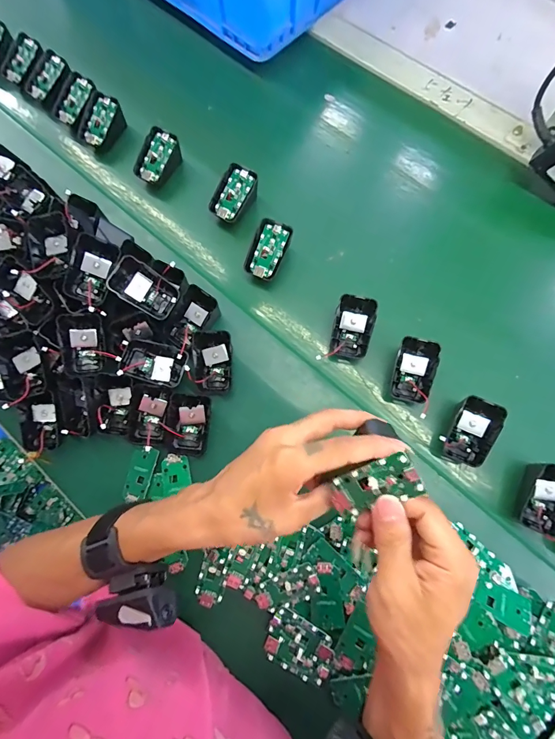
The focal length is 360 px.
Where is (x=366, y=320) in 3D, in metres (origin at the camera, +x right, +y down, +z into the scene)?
(0.104, -0.057, 0.421)

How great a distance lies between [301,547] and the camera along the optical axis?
37.0 cm

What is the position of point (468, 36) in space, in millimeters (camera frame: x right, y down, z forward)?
(290, -504, 546)

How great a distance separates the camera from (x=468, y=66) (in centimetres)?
52.6

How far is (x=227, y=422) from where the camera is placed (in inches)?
15.98

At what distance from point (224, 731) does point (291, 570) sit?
12.6 cm

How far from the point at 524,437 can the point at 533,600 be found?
337mm

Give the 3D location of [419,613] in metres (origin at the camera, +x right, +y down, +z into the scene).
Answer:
(0.089, 0.153, 0.226)

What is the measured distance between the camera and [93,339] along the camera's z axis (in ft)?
1.345

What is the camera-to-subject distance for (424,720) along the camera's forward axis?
23.3cm

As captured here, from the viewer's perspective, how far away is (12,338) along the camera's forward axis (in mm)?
381

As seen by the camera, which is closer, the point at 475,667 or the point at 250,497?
the point at 250,497

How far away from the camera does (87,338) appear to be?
40.5 cm

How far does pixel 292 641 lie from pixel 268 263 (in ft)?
1.342

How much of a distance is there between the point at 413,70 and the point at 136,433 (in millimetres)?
633

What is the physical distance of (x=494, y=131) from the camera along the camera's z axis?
0.491 metres

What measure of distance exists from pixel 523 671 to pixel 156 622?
0.325 metres

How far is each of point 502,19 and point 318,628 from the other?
34.18 inches

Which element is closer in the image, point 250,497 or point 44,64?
point 250,497

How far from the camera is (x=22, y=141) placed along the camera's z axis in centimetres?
53.5

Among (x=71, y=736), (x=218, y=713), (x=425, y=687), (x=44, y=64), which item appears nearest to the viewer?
(x=71, y=736)

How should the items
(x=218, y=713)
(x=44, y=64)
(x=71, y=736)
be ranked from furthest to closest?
1. (x=44, y=64)
2. (x=218, y=713)
3. (x=71, y=736)

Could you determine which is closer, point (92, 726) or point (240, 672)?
point (92, 726)
